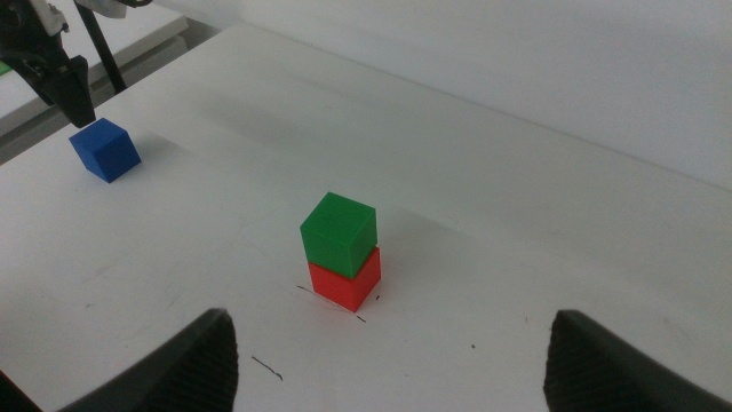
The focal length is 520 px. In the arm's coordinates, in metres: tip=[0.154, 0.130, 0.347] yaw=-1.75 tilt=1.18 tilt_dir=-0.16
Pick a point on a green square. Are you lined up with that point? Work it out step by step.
Green square: at (339, 227)
Going straight down, the gripper lands: below the image
Error right in the image ≈ -0.042 m
Error up in the image ≈ 0.256 m
Image right, in the arm's axes = (cos(yaw), sin(yaw)) = (cos(-1.75), sin(-1.75)) = (-0.178, -0.984)
Image up, in the arm's axes = (-sin(yaw), cos(yaw)) = (0.984, -0.178)
Move = error right · image right + error up · image up = -0.042 · (-0.178, -0.984) + 0.256 · (0.984, -0.178) = (0.259, -0.004) m
Target = tip + move = (0.154, 0.130) + (0.259, -0.004) = (0.413, 0.126) m
Distance to move = √(0.259² + (-0.004)²) = 0.259 m
Lined up (within 0.02 m)? 0.259 ≥ 0.02, so no
